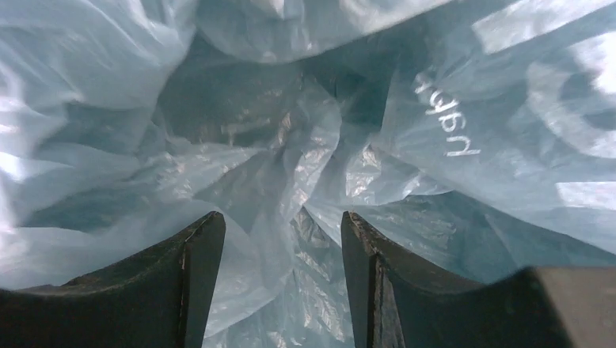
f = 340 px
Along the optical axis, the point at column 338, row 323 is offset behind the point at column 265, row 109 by 1.2 inches.
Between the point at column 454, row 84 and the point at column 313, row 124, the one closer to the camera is the point at column 454, row 84.
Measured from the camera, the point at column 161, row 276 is 3.2 inches away.
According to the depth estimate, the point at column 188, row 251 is 3.9 inches from the camera.
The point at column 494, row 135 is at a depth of 5.1 inches.
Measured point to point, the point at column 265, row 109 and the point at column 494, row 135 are 4.7 inches apart.
